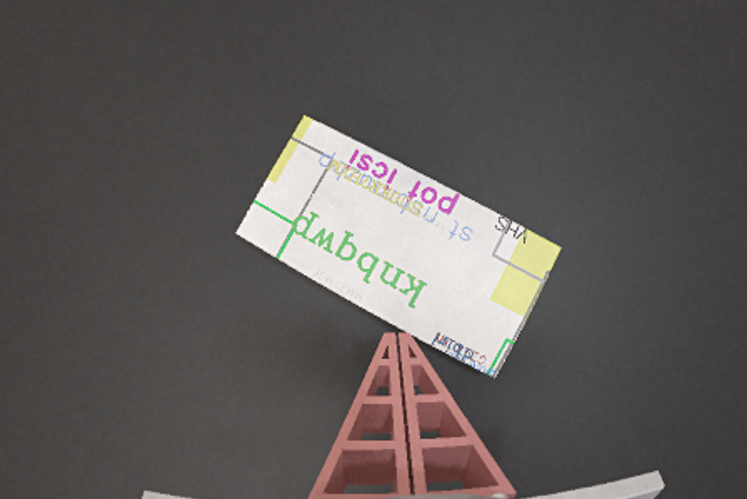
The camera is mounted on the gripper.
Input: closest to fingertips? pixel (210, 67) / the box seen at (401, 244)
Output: It's the box seen at (401, 244) that's closer.
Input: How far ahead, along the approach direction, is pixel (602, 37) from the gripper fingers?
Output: Around 149 mm forward.
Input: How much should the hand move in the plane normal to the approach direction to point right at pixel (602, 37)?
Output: 135 mm to the right and 88 mm up to line up with pixel (602, 37).
